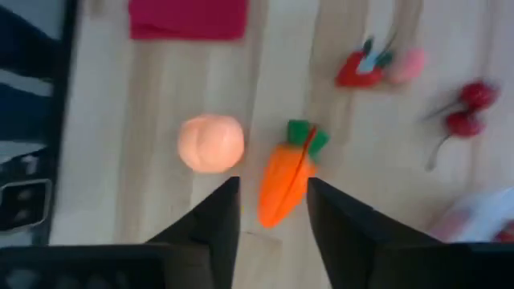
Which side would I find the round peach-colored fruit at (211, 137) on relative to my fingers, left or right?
left
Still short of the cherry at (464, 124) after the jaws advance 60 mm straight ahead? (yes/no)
Yes
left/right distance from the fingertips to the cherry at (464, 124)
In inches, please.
It comes to 6.5 in right.
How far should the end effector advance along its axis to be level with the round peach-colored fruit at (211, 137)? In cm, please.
Approx. 11.9 cm.
